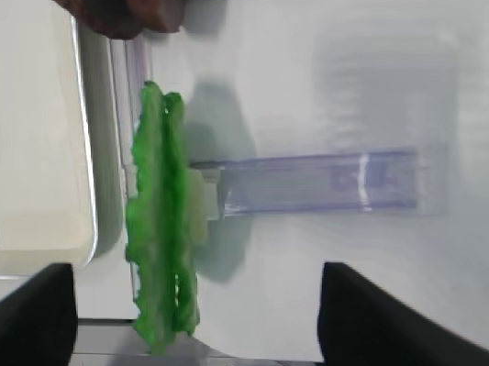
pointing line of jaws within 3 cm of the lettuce Yes
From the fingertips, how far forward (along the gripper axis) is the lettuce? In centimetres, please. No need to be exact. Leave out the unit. 5
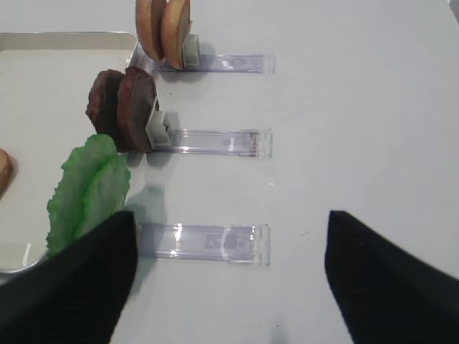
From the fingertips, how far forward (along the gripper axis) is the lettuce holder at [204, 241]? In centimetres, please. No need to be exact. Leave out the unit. 19
